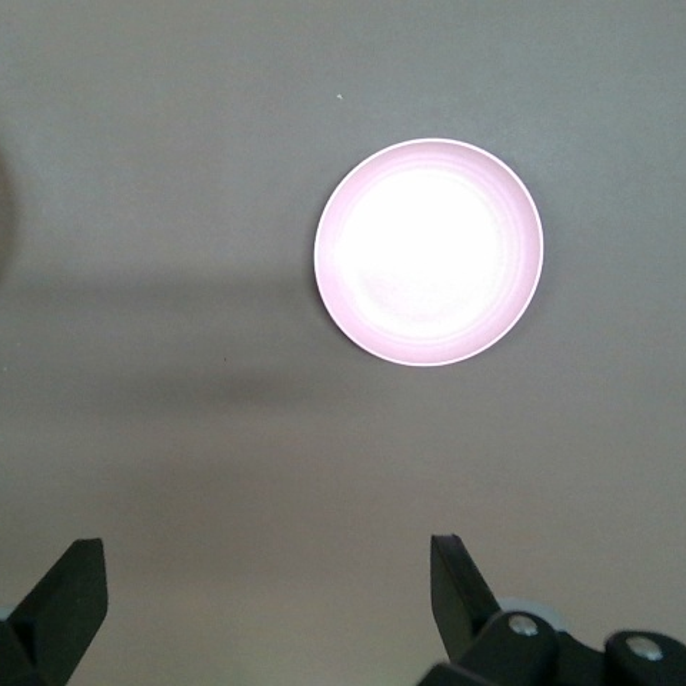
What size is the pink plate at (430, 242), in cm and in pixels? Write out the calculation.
Physical size ~ 19.8 cm
Opposite edges: (315, 252), (542, 252)
Apparent size = 542 - 315 = 227 px
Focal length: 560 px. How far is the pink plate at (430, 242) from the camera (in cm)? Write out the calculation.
Depth = focal length * physical size / apparent size = 560 * 19.8 / 227 = 48.8 cm
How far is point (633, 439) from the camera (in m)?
0.525
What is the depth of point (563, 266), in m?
0.495
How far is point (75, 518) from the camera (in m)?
0.597
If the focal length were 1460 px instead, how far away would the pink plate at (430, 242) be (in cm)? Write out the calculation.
Depth = focal length * physical size / apparent size = 1460 * 19.8 / 227 = 127.3 cm
